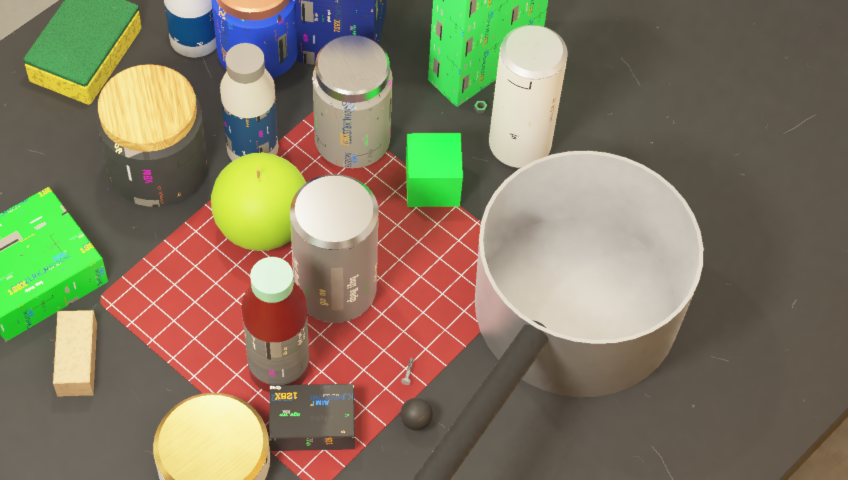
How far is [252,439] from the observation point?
4.159 feet

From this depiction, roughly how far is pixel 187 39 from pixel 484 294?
0.367m

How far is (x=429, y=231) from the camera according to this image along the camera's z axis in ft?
4.618

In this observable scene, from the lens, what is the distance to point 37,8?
2.373 metres

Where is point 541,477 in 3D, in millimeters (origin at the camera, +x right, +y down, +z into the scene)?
(89, 180, 1300)

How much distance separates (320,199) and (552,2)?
373 mm

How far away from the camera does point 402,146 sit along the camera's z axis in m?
1.451

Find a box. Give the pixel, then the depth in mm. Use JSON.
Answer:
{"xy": [311, 417], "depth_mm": 1290}

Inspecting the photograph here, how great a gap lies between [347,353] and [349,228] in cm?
12.9

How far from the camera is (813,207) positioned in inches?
56.49

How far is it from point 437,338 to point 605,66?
1.019 ft

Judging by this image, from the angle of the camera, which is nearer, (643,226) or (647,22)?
(643,226)

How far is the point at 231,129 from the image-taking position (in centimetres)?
139.2

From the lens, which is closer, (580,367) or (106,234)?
(580,367)

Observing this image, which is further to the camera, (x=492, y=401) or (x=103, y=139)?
(x=103, y=139)

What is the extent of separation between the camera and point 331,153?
55.87 inches

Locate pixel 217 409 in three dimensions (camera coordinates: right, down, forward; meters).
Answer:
(-0.154, 0.127, 1.279)

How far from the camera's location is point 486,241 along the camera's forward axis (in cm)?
134.5

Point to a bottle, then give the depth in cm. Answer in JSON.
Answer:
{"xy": [248, 103], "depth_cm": 135.6}
